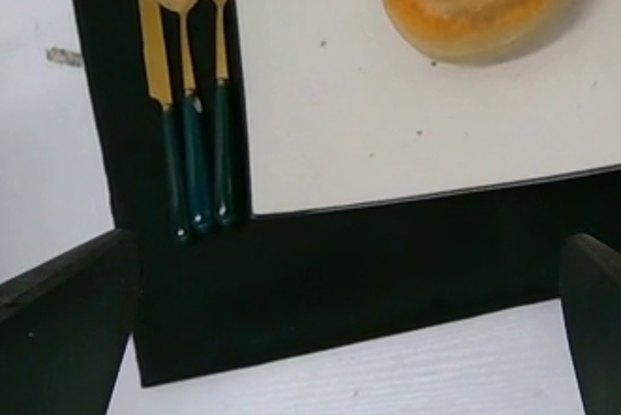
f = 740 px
The axial distance from the jaws to the plate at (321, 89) is 20.9 centimeters.
From the hand's current position, the plate is to the left.
